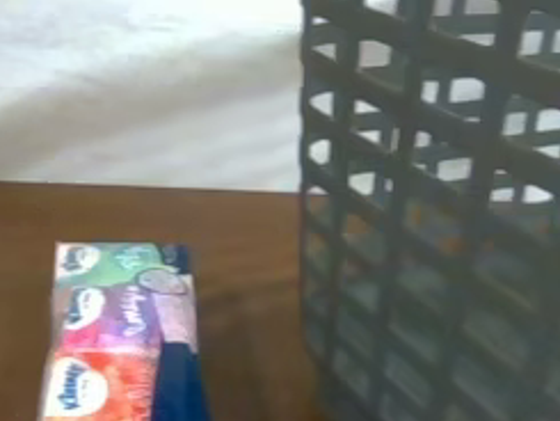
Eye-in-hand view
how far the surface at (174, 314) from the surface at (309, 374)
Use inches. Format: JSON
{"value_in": 4.1}
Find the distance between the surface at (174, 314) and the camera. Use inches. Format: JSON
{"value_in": 13.4}
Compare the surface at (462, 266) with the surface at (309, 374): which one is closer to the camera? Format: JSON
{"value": "surface at (462, 266)"}
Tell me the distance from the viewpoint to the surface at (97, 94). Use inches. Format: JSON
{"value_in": 22.9}
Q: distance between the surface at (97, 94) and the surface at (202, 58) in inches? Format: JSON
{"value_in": 3.4}
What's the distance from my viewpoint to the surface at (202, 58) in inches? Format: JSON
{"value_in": 23.0}
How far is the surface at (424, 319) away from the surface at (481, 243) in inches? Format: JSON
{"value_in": 1.9}
